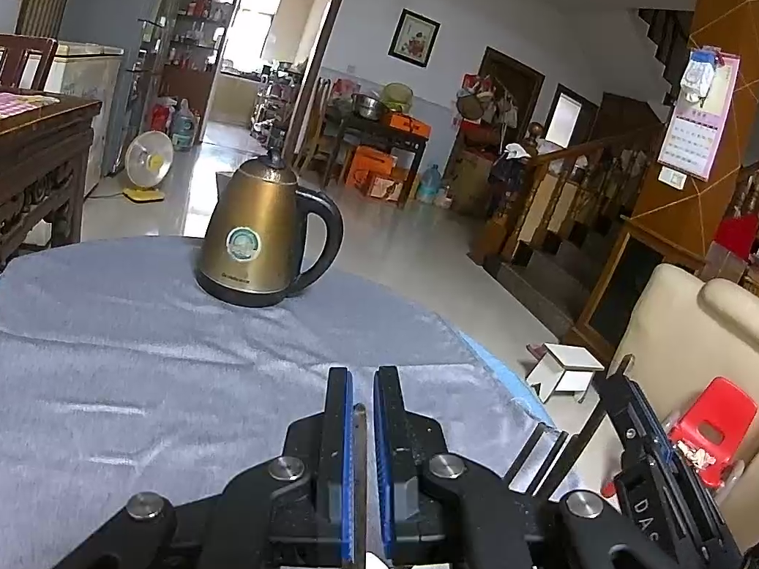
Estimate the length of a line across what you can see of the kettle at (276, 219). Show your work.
True size: about 21.4 cm
Endpoints: (253, 307), (290, 169)
Size in pixels = sqrt((290 - 253)^2 + (307 - 169)^2) = 143 px
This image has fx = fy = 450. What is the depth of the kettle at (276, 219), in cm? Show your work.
Distance from the camera = focal length * true size / size in pixels = 450 * 21.4 / 143 = 67.3 cm
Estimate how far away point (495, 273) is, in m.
3.237
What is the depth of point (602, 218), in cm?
335.5
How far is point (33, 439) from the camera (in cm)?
30.7
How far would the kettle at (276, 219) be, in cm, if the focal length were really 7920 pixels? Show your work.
Distance from the camera = focal length * true size / size in pixels = 7920 * 21.4 / 143 = 1185.2 cm
